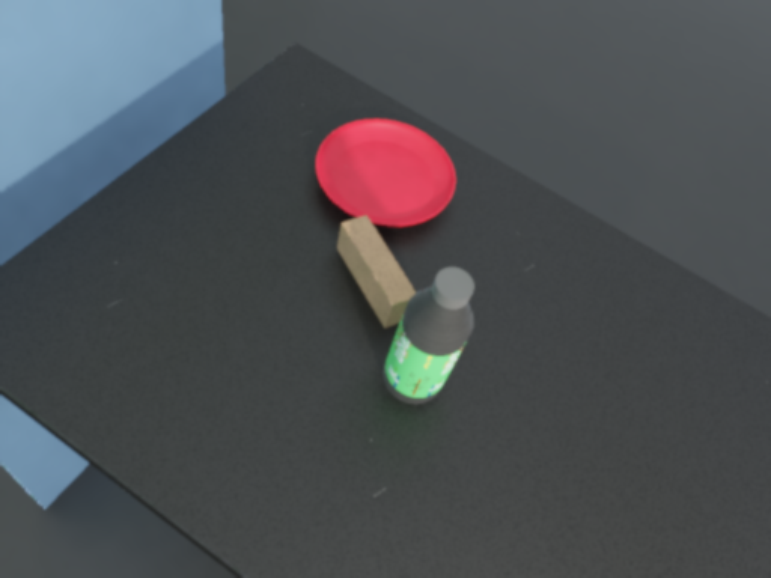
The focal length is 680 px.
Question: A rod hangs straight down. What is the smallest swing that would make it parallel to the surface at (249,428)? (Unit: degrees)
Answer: 90

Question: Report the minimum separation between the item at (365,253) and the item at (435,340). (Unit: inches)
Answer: 1.1

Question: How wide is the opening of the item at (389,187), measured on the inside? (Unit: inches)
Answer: 6.1

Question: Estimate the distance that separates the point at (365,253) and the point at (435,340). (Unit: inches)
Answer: 6.2

